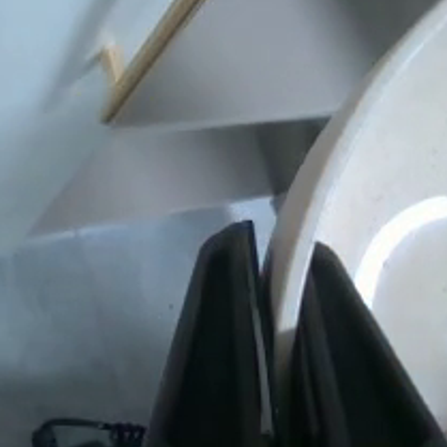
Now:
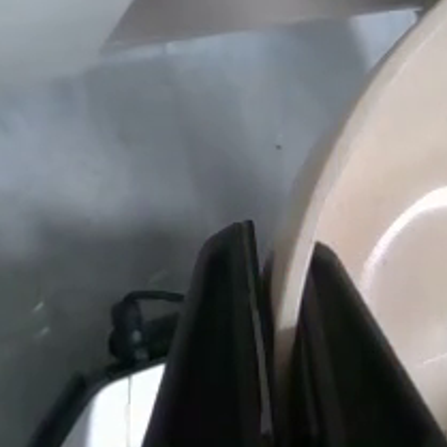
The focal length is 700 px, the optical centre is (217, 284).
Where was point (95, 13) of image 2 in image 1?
[20, 217]
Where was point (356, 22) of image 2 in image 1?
[230, 209]
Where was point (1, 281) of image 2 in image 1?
out of view
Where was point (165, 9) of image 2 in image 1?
[75, 206]
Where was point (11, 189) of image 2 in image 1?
out of view
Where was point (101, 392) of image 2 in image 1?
out of view
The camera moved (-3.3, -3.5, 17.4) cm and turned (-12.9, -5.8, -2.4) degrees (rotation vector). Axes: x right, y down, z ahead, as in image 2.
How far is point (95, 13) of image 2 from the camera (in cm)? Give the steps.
Match in image 1: (20, 217)
Lens distortion: small
With the camera's turn undone = (20, 217) rotated by (12.9, 5.8, 2.4) degrees = (94, 48)
Disparity in y = 48 − 13 = 35 px
Pixels from centre = 48 − 284 = -236 px
Depth = (focal length × move down − pixels from centre × move ahead) / disparity = (700 × (-3.5) − (-236) × 17.4) / 35 = (-2450 − (-4106.4)) / 35 = 1656.4 / 35 = 47.3 cm
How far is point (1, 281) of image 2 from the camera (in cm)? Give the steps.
Match in image 1: out of view, so can't triangulate
Depth by eye ≈ 70.6 cm
